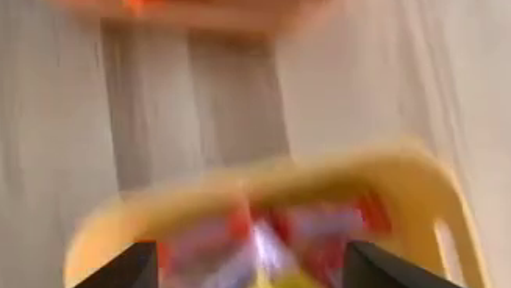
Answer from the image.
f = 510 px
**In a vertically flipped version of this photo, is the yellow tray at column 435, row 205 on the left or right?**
right

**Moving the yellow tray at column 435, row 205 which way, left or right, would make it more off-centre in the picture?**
right

